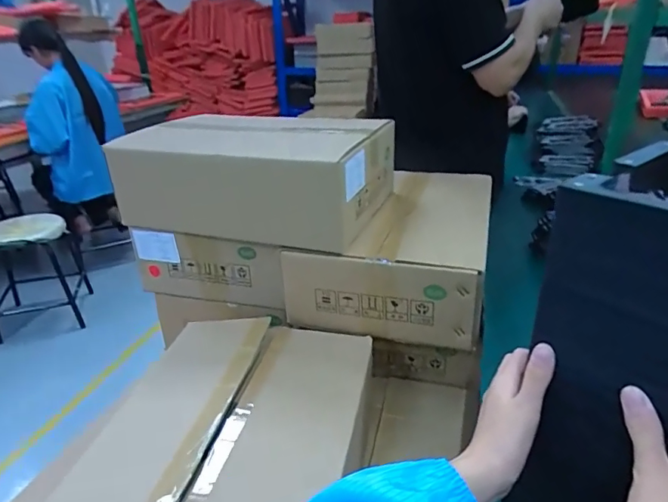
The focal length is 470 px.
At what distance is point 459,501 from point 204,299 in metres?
0.66

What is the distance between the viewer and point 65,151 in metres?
2.21

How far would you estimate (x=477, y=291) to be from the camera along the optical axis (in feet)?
2.24

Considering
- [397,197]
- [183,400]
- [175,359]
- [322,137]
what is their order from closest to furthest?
[183,400] → [175,359] → [322,137] → [397,197]

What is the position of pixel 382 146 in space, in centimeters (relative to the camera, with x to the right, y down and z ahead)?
(8.7, -18.7, 84.0)

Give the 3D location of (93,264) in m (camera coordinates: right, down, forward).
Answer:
(-1.261, 0.073, 2.469)

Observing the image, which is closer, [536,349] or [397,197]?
[536,349]

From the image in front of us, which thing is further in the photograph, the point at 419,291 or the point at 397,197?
the point at 397,197

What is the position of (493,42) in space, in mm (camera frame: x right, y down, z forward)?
(307, -400, 905)

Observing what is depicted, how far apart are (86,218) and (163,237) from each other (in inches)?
73.89

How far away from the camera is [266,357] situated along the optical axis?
0.74 meters

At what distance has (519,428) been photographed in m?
0.36

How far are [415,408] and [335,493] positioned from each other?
16.82 inches

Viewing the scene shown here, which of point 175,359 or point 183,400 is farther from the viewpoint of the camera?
point 175,359

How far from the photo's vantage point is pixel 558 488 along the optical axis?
1.304 ft

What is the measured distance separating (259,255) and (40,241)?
4.889ft

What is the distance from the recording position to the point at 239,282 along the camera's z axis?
85.3 cm

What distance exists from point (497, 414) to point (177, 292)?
0.69 metres

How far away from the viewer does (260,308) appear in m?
0.86

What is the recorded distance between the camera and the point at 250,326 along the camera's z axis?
29.83 inches

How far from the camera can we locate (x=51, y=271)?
2012 mm

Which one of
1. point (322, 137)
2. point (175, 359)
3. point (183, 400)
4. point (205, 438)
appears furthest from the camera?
point (322, 137)

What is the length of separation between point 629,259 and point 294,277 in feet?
1.76
